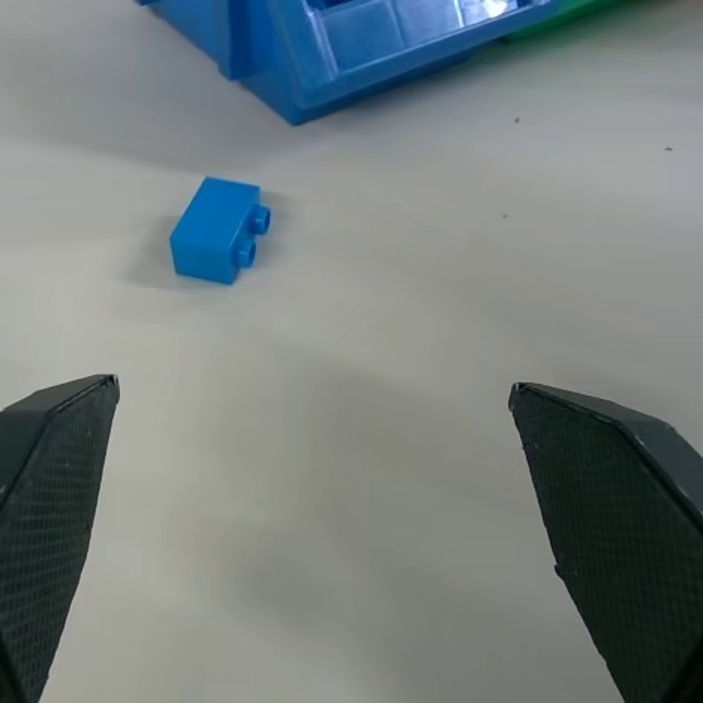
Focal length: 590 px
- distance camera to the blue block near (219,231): 18.3 centimeters
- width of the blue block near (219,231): 2.6 centimeters
